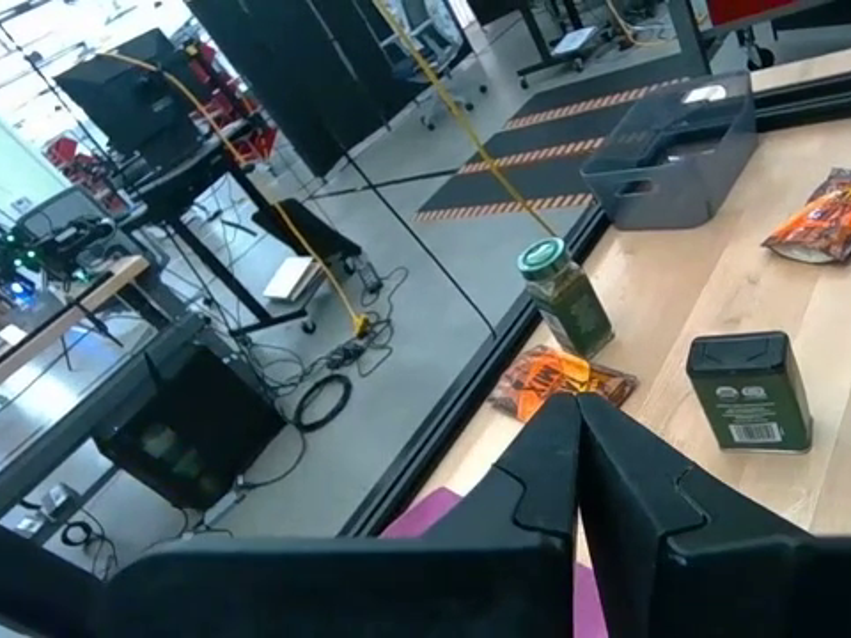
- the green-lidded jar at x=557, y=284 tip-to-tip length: 5 inches
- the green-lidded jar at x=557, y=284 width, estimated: 2 inches
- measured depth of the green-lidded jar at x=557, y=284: 19 inches
